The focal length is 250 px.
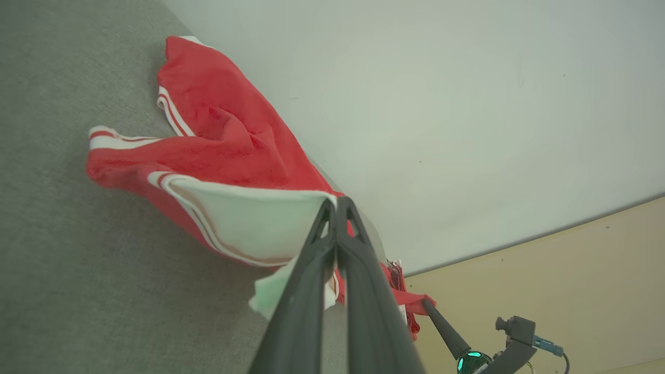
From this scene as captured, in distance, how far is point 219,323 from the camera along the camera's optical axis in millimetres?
213

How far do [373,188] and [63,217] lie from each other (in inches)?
30.61

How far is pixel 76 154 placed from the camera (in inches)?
6.22

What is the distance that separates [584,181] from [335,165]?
0.980 meters

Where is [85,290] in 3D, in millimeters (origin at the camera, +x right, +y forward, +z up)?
(-147, 142, -55)

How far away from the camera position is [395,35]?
0.519 m

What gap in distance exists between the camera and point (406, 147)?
74.1cm

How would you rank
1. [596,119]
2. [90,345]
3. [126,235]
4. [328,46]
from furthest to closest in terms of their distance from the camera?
[596,119], [328,46], [126,235], [90,345]

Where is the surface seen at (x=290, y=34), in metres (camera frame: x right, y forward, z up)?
(-0.085, 0.492, 0.327)

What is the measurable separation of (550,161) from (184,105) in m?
1.069

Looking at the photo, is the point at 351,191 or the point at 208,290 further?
the point at 351,191

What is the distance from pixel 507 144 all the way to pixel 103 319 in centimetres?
94.6

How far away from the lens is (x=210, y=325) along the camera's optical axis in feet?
0.673

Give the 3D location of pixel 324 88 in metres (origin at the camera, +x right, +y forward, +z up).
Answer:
(-0.020, 0.587, 0.258)

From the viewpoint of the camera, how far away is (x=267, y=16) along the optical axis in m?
0.465

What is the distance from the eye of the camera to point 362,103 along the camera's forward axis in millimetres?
627

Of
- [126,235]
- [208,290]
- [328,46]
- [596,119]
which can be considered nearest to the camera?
[126,235]

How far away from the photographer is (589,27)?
1.670ft

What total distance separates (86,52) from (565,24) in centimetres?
80.5

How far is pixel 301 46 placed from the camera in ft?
1.684

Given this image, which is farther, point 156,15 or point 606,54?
point 606,54

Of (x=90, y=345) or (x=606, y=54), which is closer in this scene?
(x=90, y=345)

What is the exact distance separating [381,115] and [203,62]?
18.89 inches
